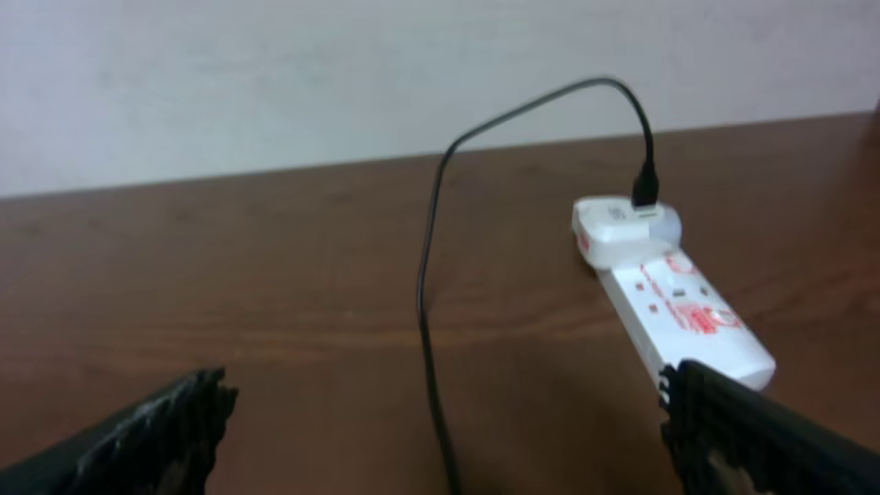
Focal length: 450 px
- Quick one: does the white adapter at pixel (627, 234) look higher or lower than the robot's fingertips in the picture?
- higher
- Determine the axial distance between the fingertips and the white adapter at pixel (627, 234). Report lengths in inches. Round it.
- 9 inches
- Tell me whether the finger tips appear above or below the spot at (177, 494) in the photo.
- above
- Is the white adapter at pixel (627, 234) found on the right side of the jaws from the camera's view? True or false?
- true
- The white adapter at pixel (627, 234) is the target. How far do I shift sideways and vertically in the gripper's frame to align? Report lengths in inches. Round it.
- right by 5 inches / down by 2 inches
